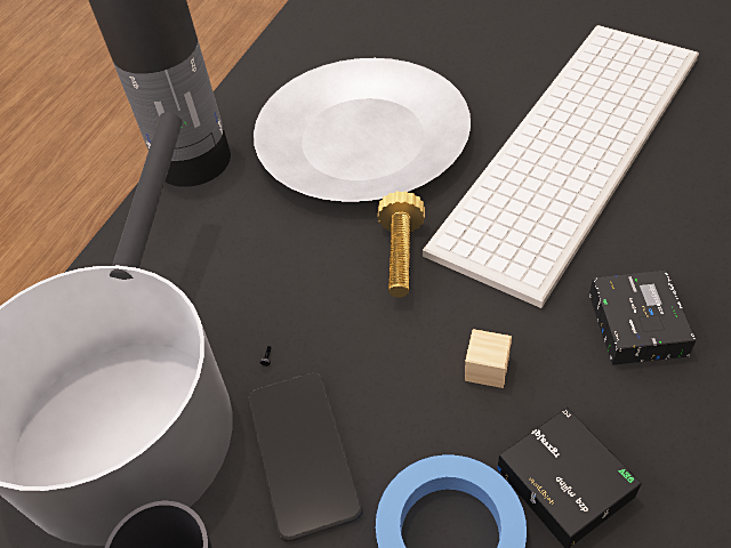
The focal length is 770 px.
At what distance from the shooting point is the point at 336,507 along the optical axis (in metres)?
0.611

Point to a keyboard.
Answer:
[561, 166]

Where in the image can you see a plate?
[362,129]

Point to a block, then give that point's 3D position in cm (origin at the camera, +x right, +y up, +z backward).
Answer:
[488,359], at (10.5, -7.3, -65.6)

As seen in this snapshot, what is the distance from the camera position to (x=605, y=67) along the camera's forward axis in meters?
0.922

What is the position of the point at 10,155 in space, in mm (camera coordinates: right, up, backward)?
(-879, 293, -1903)

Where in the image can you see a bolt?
[400,222]

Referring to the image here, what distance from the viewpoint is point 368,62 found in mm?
952

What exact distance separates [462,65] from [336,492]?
58.2cm

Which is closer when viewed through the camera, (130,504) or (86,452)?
(130,504)

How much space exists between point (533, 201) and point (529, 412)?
0.776ft

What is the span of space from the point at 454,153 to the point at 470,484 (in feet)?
1.240

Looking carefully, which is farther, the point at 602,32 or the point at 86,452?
the point at 602,32

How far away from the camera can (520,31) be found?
3.302 ft

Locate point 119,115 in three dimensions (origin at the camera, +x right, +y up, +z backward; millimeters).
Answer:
(-631, 406, -1968)

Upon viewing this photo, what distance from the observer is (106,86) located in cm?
205.3

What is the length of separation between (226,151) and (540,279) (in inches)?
15.29

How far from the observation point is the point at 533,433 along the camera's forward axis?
616 mm

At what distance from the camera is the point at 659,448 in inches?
24.77

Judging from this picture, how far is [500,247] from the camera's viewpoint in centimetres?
75.5

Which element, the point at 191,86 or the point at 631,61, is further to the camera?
the point at 631,61
